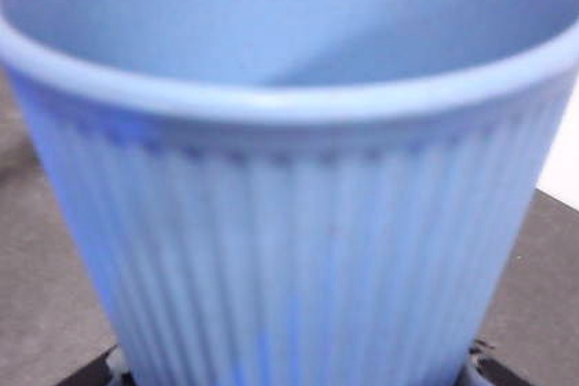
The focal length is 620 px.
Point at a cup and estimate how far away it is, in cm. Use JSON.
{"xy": [299, 248], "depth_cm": 6.1}
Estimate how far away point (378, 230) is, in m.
0.061
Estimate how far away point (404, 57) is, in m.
0.107
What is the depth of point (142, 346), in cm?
8.4
